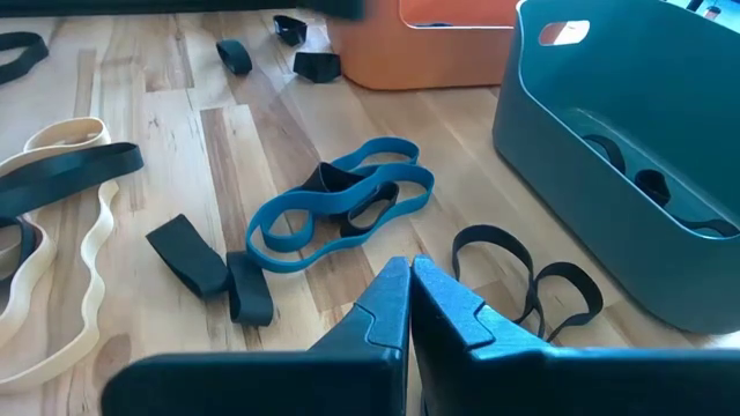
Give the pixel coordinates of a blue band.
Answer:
[337,208]

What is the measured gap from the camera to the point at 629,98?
0.38m

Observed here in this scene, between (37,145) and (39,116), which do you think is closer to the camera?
(37,145)

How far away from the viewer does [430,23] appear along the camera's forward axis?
520 mm

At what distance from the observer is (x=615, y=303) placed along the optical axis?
0.844ft

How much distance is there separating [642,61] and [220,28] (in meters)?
0.47

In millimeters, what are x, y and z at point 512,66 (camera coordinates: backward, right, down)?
(-299, 109, -115)

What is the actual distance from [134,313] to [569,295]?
275 mm

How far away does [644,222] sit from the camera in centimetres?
22.6

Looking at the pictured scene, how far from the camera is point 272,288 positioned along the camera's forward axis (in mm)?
234

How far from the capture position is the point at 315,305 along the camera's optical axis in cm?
23.0

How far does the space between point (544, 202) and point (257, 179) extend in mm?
237

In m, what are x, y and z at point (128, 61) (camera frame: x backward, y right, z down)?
(-0.384, -0.256, -0.153)

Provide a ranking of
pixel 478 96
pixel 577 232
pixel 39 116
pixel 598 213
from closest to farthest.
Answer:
1. pixel 598 213
2. pixel 577 232
3. pixel 39 116
4. pixel 478 96

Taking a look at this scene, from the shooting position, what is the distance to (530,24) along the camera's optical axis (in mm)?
313

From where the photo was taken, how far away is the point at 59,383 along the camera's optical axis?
0.18 metres

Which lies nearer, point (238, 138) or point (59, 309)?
point (59, 309)

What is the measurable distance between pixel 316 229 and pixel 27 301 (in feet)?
0.55
